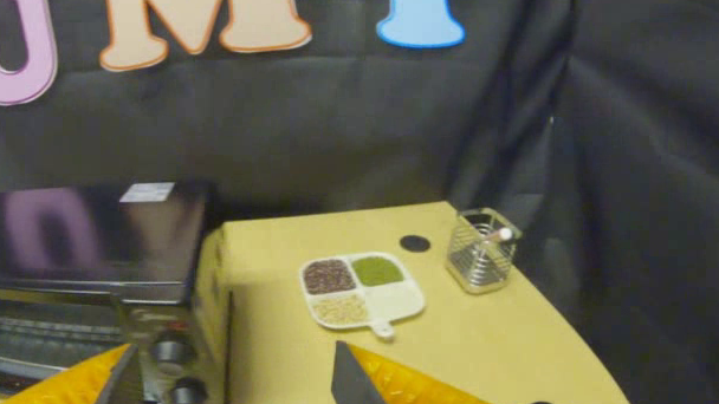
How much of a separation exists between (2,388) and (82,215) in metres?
0.24

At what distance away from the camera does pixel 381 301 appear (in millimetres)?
490

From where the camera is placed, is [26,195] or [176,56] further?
[176,56]

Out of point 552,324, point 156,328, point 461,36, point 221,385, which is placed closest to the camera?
point 156,328

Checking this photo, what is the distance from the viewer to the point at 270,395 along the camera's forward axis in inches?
13.66

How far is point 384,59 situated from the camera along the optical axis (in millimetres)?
655

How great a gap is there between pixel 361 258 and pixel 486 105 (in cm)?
45.5

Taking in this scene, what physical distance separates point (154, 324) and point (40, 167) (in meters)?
0.64

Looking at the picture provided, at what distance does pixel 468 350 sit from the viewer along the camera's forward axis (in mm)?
429

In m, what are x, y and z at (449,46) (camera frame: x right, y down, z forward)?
(0.191, -0.328, 0.674)

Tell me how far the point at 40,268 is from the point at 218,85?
1.591 ft

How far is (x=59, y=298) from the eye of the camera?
201 millimetres

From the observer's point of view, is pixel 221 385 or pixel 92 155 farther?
pixel 92 155

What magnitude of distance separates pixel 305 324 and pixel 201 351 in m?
0.22

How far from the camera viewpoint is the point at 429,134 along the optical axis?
75.0 centimetres

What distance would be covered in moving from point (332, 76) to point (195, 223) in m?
0.45

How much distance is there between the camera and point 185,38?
543 mm

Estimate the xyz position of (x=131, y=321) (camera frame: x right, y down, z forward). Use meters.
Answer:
(-0.145, 0.094, 0.213)

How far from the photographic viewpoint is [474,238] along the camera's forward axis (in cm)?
53.5

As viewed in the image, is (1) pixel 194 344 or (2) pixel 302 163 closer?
(1) pixel 194 344

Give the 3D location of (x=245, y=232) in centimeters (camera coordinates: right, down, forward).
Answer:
(-19.3, 6.0, 63.9)

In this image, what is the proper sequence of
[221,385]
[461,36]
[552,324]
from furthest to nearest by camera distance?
[461,36]
[552,324]
[221,385]

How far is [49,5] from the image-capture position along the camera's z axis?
0.43 meters
